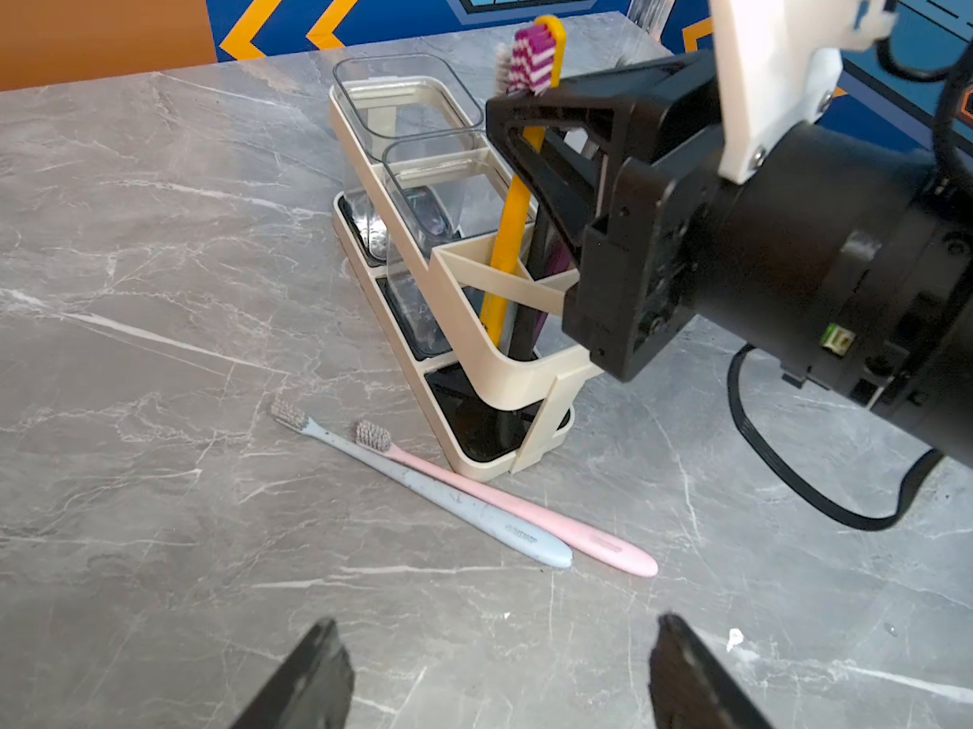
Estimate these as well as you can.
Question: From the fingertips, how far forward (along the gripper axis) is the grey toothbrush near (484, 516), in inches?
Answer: 6.2 in

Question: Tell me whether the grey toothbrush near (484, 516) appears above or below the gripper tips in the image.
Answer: above

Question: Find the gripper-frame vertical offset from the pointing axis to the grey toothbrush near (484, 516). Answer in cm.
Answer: 12.3 cm down

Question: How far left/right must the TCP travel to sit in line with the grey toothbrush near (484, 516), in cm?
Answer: 1.0 cm to the left

